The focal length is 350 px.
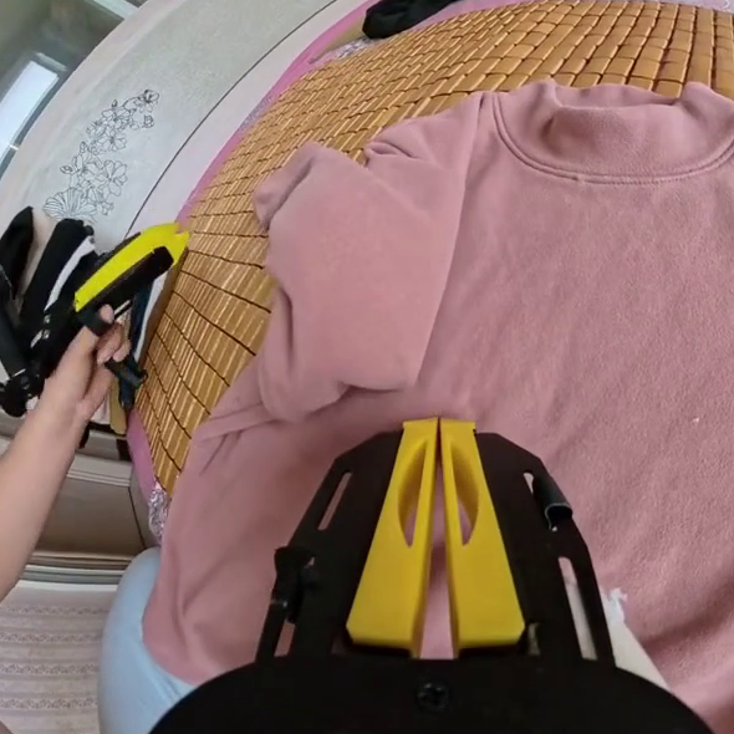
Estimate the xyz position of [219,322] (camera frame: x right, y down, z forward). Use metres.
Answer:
(-0.163, -0.051, 0.375)

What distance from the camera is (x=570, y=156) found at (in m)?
0.157

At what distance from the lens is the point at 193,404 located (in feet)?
1.165

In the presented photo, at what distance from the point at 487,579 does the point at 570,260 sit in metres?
0.146

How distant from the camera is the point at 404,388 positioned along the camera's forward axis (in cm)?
17.0

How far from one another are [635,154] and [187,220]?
83.5 centimetres

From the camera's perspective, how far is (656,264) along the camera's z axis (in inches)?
4.62

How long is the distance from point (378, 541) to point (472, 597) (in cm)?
2.5

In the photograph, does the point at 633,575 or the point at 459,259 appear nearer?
the point at 633,575

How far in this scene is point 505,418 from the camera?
0.136 m

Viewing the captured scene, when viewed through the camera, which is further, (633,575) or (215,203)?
(215,203)

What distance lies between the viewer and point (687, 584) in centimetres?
7.0

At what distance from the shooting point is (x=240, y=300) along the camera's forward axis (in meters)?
0.359

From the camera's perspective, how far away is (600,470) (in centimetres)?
10.7

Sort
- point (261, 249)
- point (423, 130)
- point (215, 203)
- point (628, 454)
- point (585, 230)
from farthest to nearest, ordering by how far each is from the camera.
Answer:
point (215, 203), point (261, 249), point (423, 130), point (585, 230), point (628, 454)

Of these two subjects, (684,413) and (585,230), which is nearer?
(684,413)

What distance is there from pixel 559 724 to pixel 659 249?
176mm

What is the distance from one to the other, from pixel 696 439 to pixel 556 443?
5.6 centimetres

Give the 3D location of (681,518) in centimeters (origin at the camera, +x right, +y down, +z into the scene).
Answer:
(11.0, 5.1, 8.1)

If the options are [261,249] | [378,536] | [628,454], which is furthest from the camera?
[261,249]

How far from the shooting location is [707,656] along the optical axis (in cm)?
5.2

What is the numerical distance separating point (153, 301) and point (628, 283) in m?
0.677

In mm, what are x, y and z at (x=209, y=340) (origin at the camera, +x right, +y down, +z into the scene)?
(-176, -33, 378)
